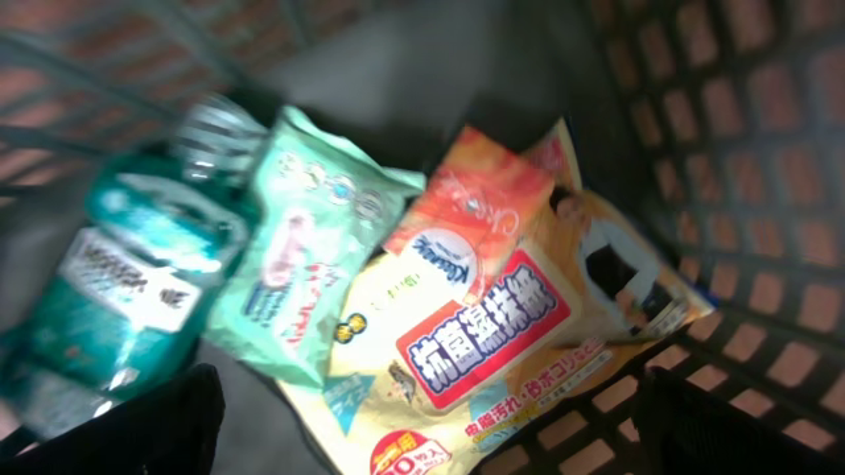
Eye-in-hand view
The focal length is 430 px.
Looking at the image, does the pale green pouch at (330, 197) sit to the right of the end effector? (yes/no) No.
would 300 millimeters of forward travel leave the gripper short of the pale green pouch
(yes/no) No.
